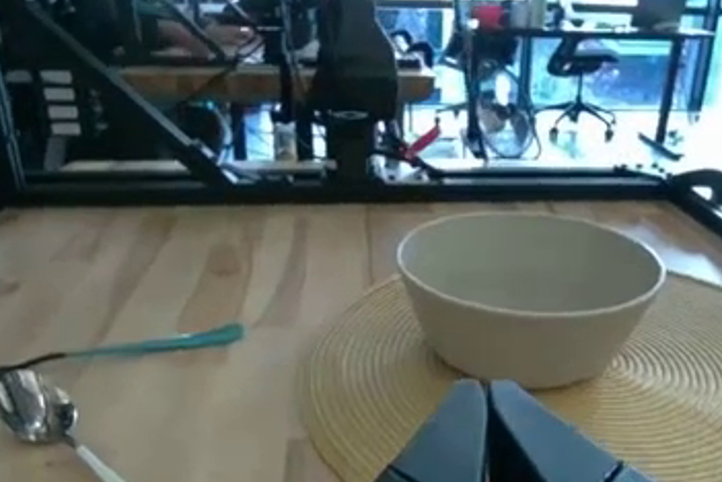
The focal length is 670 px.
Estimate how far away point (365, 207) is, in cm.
73.2
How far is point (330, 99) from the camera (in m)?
0.69
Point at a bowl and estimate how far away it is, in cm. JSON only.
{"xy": [531, 285], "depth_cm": 50.4}
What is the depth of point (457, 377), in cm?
41.9
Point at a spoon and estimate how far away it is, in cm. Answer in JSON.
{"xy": [33, 406], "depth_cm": 35.6}
